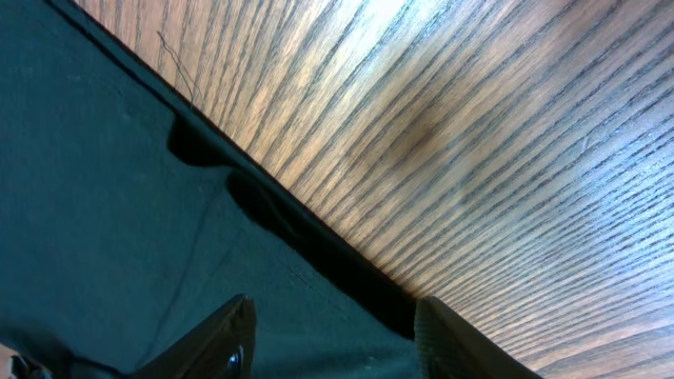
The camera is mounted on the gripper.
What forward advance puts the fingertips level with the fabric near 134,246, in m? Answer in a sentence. The forward distance from the fingertips along the gripper's axis to the fabric near 134,246 is 0.117 m.
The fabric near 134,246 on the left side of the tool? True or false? true
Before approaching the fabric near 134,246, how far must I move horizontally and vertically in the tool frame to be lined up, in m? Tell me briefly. Move 0.134 m to the left and 0.059 m down.
